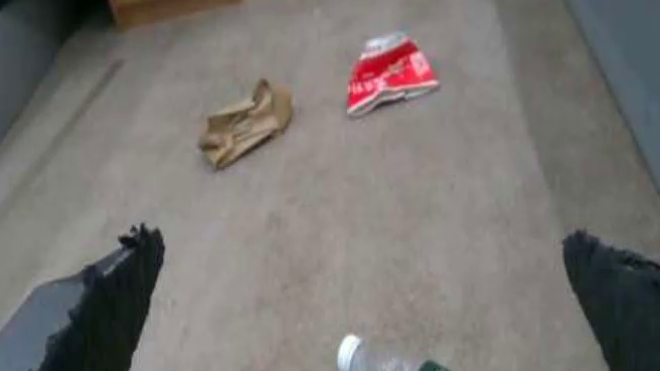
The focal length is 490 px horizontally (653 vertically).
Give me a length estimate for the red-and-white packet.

0.143 m.

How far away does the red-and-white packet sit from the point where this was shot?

0.887 m.

